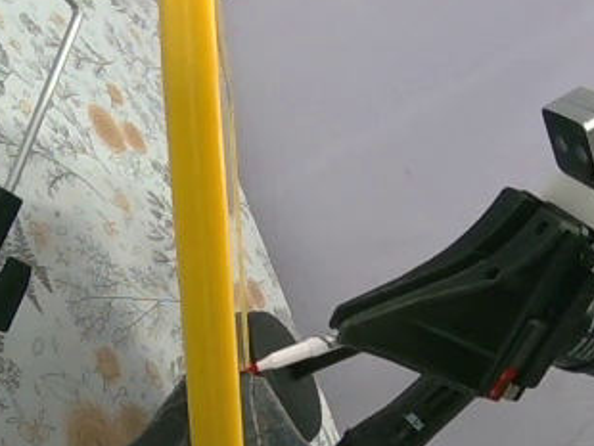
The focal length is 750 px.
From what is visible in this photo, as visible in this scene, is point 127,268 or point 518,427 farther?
point 518,427

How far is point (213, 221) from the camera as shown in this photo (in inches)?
3.48

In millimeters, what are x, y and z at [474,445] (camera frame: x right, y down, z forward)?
(164, 207, 696)

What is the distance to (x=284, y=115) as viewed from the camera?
0.837 metres

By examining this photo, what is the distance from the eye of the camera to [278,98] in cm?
84.5

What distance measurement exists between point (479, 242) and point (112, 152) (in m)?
0.271

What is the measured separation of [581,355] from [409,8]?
19.65 inches

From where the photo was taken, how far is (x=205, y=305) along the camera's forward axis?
90 millimetres

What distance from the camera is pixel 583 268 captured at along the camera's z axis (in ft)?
1.224

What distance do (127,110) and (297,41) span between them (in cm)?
30.1

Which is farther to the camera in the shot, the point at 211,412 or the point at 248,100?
the point at 248,100

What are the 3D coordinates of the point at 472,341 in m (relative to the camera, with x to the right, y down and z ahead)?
(0.089, 0.061, 0.388)

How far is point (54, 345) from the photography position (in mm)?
367

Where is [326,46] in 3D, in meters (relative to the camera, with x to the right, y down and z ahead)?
(0.030, -0.187, 0.836)

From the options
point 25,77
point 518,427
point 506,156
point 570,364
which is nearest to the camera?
point 570,364

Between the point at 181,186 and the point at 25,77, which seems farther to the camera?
the point at 25,77

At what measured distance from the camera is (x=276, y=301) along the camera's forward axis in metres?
0.709

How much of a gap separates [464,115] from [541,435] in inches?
12.25

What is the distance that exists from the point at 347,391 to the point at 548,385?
0.611ft

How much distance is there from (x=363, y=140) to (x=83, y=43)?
318 millimetres

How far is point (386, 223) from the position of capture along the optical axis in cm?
76.9

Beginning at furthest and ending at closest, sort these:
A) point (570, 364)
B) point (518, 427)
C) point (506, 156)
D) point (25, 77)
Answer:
1. point (506, 156)
2. point (518, 427)
3. point (25, 77)
4. point (570, 364)

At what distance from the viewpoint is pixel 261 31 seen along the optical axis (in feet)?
2.856
